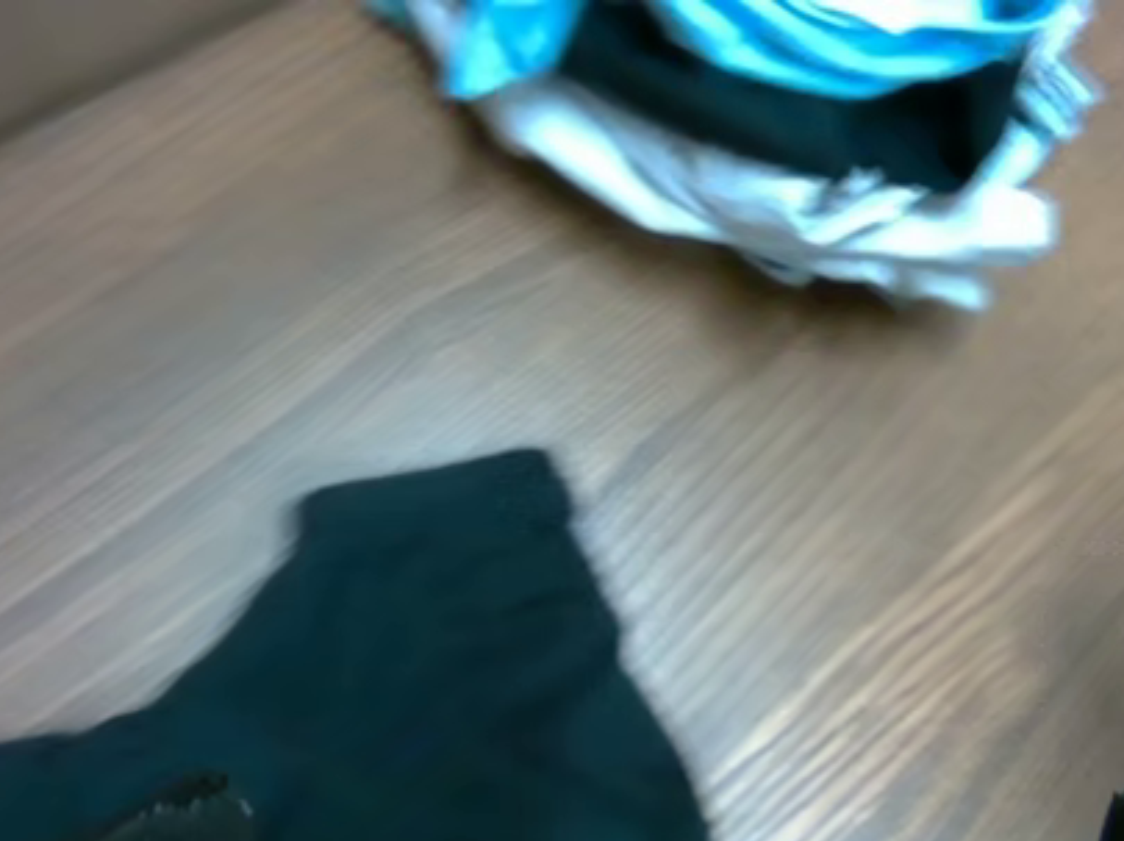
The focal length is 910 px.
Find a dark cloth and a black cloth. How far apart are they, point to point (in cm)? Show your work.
Dark cloth: at (922, 134), depth ≈ 33.0 cm
Black cloth: at (414, 717), depth ≈ 32.8 cm
Gap in the image plane ≈ 28.3 cm
Depth gap = 33.0 − 32.8 = 0.2 cm
Total distance = √(gap in the image plane² + depth gap²) = √(28.3² + 0.2²) = 28.3 cm
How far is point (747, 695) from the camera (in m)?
0.360
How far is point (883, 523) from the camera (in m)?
0.393
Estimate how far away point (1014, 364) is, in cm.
42.9
